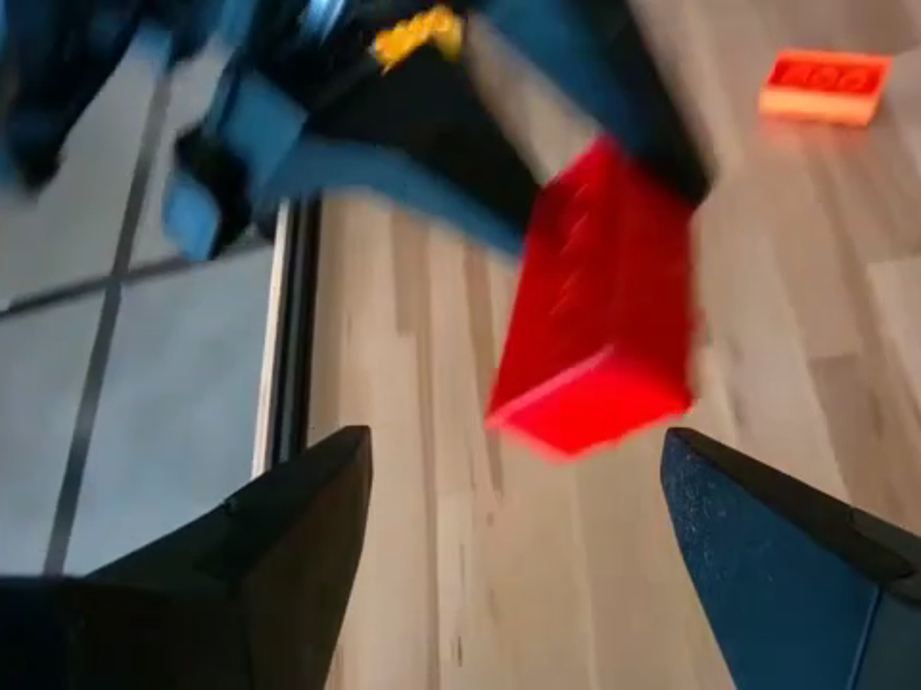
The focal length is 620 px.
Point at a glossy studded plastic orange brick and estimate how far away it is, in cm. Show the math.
Location: (824, 85)
Edges: (820, 119), (828, 53)
Size in the image = sqrt((828 - 820)^2 + (119 - 53)^2) = 66 px
Physical size ≈ 4.1 cm
Depth = focal length * physical size / size in the image = 620 * 4.1 / 66 = 38.5 cm
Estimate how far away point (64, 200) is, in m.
2.324
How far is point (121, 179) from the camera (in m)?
2.242
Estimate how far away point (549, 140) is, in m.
0.466
